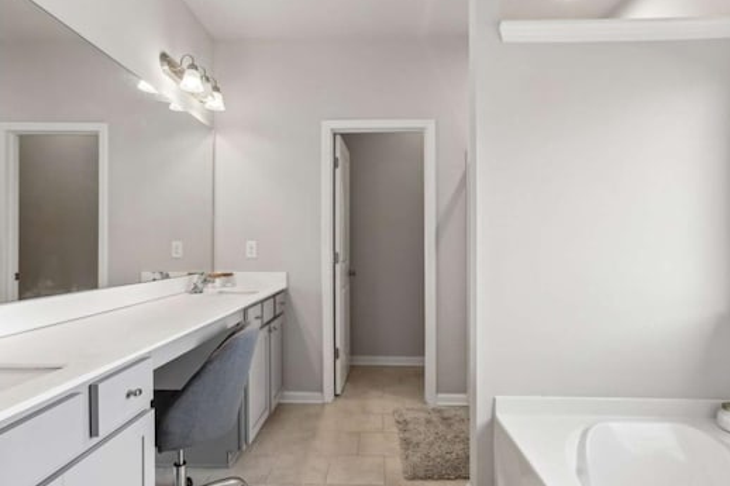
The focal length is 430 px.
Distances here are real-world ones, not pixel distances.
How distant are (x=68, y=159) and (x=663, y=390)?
261 centimetres

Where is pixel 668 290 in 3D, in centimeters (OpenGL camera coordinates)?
(125, -20, -174)

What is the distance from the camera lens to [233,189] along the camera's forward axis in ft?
10.4

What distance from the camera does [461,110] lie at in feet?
10.2

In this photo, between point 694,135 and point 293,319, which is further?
point 293,319

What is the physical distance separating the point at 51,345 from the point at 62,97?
0.99 metres

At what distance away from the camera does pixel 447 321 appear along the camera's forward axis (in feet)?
10.1

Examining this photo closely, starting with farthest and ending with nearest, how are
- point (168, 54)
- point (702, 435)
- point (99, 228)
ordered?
point (168, 54), point (99, 228), point (702, 435)

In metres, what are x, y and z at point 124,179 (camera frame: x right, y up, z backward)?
(-1.17, 0.31, -2.09)

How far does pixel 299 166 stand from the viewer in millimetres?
3141

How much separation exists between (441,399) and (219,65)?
2939 mm

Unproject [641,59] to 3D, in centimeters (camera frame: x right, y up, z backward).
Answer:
(114, 75, -174)

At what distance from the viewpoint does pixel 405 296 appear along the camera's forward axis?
4.27 metres

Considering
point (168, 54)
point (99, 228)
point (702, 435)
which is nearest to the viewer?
point (702, 435)

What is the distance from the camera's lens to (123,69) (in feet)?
6.87

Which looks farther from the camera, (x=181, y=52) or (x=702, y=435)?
(x=181, y=52)

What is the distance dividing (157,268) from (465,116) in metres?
2.28

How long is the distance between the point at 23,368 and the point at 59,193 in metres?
0.84

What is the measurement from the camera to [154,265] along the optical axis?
240 centimetres

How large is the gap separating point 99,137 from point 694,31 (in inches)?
100

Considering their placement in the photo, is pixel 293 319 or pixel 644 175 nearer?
pixel 644 175

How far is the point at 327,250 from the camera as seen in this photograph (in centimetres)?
312

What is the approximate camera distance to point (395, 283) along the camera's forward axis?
427 cm
